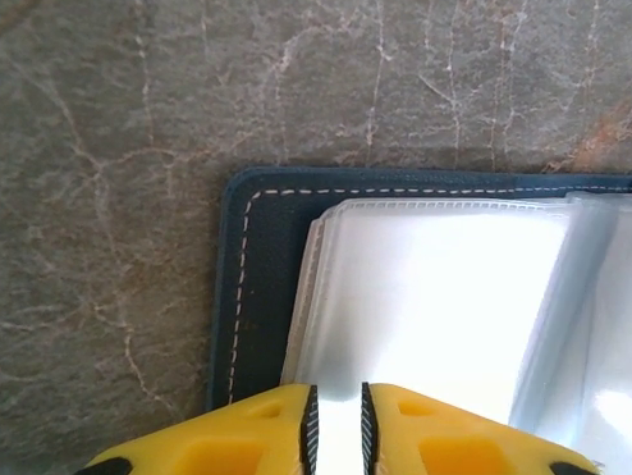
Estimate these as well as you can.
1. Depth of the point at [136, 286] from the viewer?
77 mm
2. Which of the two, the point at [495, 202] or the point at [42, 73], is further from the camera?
The point at [495, 202]
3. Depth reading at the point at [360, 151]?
85 mm
